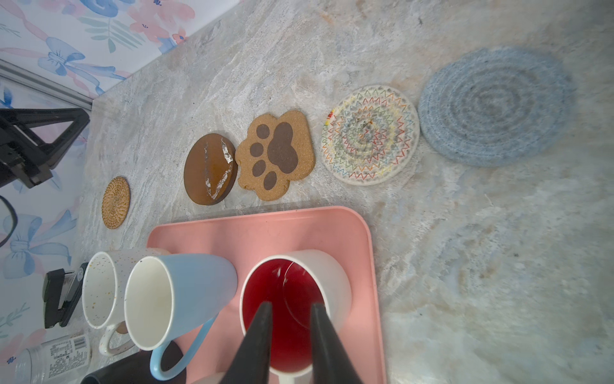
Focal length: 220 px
to bring the grey-blue coaster at [495, 106] to the cork paw coaster at [276, 159], closer to camera or farther from camera? Farther
left or right: which way does the cork paw coaster at [276, 159] go to reach the grey-blue coaster at [495, 106]? Right
The cork paw coaster at [276, 159]: which way does the speckled cream mug have to move to get there, right or left? Right
Destination is the speckled cream mug. Moving the grey-blue coaster at [495, 106] there: closer to the camera or farther from the camera? Farther
As seen in the frame, should the cork paw coaster at [276, 159] be carried up or down to reach the speckled cream mug? Down
